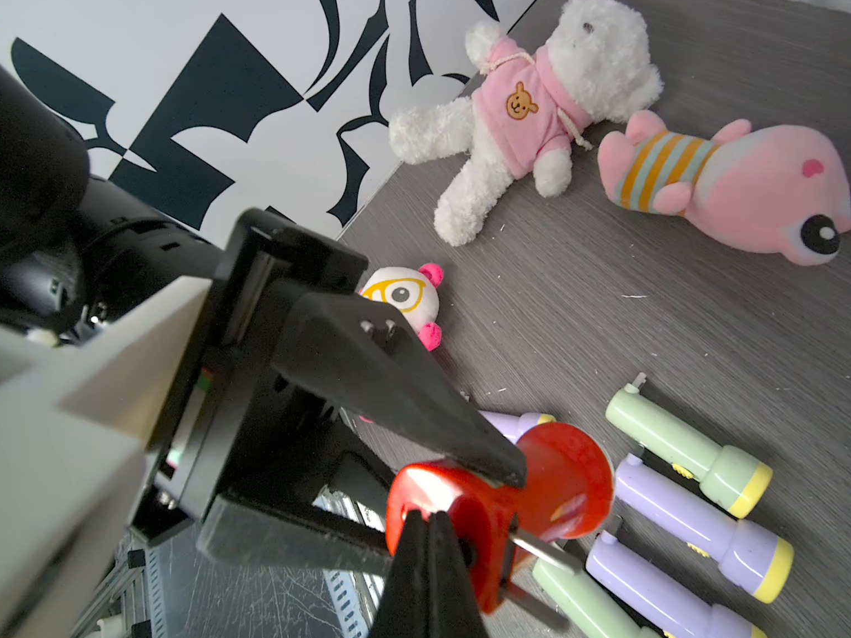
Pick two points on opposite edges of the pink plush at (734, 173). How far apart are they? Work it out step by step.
Actual span ≈ 11.5 cm
Edge pixels: (718, 239), (748, 122)
Apparent span = √((748 − 718)² + (239 − 122)²) = 121 px
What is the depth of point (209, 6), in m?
0.46
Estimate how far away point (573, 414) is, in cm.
40.0
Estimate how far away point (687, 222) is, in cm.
39.5
